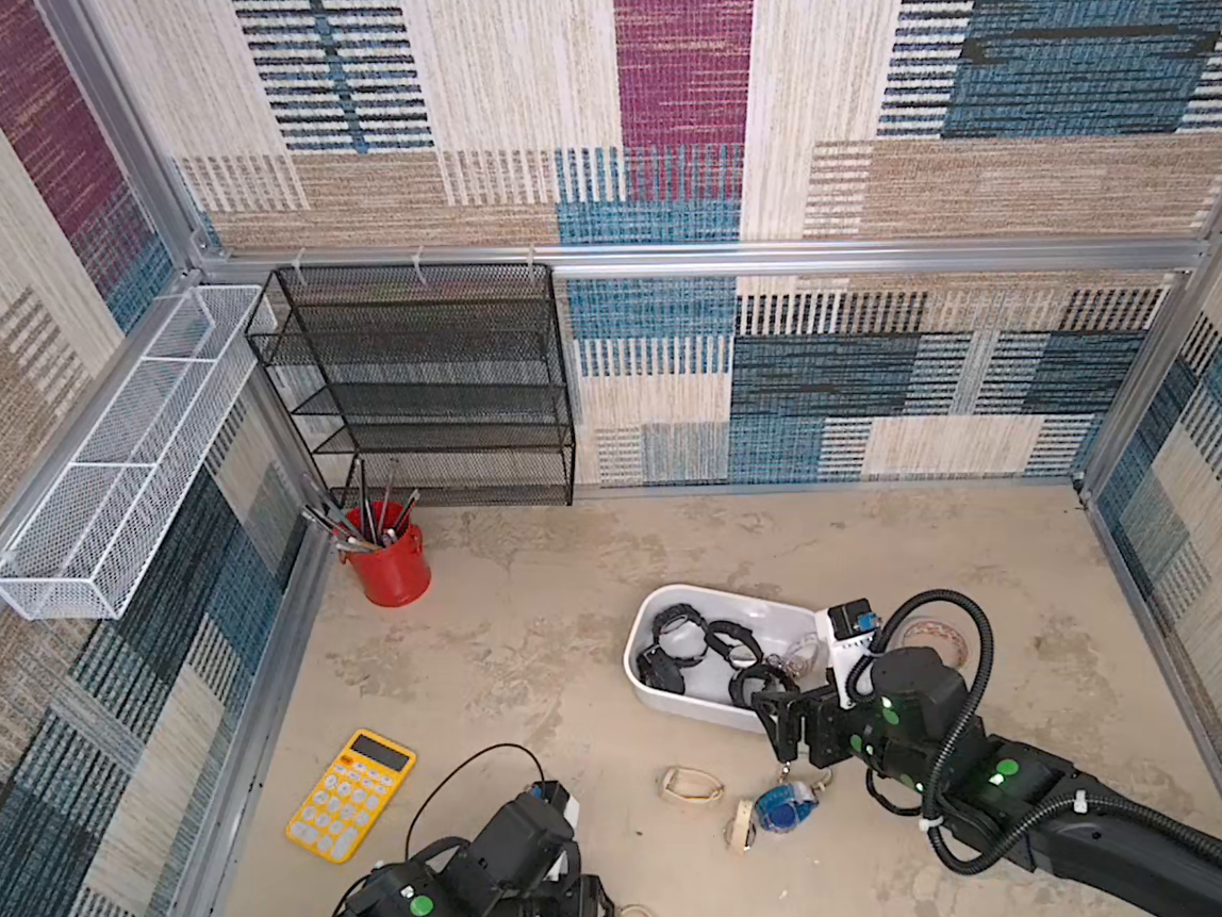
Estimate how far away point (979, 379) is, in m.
1.140
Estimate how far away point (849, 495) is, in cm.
124.6
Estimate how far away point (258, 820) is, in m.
0.926
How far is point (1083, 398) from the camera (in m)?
1.155
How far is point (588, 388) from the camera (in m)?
1.127
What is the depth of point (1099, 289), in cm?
102.2
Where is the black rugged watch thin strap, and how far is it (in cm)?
(680, 632), 106.8 cm
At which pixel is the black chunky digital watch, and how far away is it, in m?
(657, 670), 0.962 m
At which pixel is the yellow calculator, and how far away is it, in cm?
(352, 800), 91.5 cm
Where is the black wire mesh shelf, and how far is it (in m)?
(432, 382), 1.121 m
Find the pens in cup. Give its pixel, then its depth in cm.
(362, 529), 106.7 cm
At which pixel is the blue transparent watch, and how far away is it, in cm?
(781, 807), 85.4 cm
